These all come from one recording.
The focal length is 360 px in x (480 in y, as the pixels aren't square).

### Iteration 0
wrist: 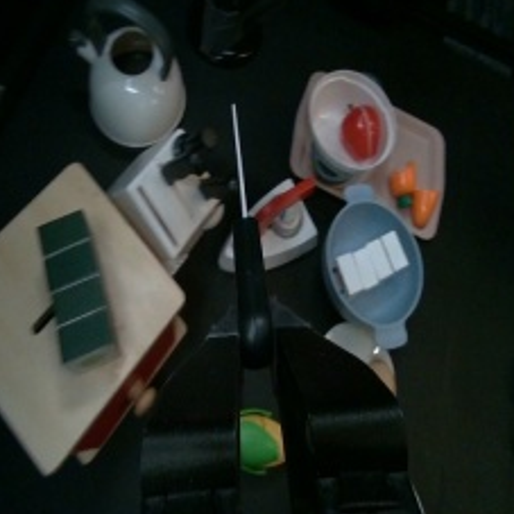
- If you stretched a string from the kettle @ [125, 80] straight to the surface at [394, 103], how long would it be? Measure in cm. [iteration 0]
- About 38.6 cm.

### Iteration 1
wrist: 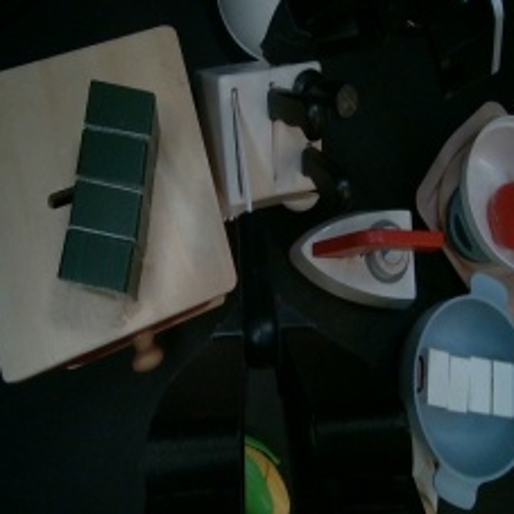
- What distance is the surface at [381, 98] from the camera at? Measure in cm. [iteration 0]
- About 49.2 cm.
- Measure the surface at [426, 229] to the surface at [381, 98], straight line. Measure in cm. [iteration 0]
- About 14.8 cm.

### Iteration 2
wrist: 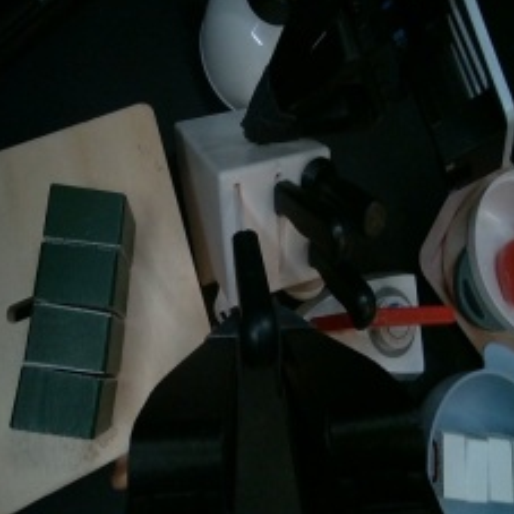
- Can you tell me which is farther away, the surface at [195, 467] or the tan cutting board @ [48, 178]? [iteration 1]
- The tan cutting board @ [48, 178].
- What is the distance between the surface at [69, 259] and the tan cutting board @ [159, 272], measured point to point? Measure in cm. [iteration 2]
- About 5.1 cm.
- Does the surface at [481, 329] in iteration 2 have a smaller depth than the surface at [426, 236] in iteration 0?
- Yes.
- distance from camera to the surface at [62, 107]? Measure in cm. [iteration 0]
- About 44.2 cm.
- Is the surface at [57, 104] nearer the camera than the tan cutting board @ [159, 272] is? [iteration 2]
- No.
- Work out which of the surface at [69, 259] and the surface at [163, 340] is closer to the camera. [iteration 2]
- The surface at [69, 259].
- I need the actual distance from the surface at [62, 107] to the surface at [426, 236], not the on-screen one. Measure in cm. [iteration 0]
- About 49.3 cm.
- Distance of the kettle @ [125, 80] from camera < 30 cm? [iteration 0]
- No.
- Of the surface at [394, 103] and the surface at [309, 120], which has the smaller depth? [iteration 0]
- The surface at [309, 120].
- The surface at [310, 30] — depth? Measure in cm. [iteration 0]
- About 55.3 cm.
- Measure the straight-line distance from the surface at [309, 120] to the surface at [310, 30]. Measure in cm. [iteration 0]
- About 16.7 cm.
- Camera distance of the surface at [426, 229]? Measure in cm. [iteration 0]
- About 48.6 cm.
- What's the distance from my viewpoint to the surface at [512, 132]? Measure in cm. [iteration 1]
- About 36.0 cm.
